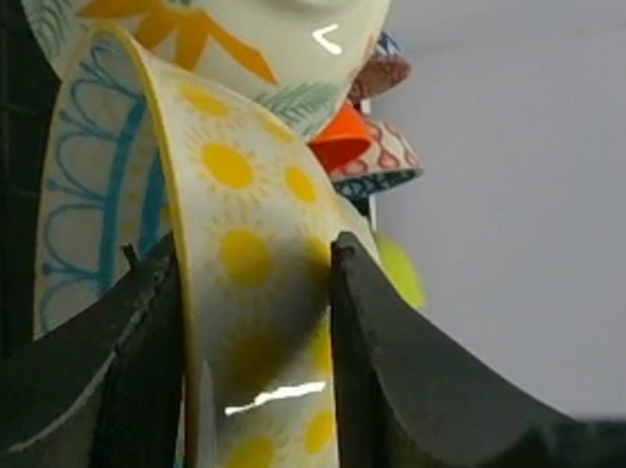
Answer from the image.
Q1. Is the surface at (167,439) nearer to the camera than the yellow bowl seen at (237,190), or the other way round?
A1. The surface at (167,439).

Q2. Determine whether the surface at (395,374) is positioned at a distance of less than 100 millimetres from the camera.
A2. Yes.

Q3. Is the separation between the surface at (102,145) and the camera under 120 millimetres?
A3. No.

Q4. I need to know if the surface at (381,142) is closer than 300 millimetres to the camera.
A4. No.

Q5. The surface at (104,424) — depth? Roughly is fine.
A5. 91 millimetres.

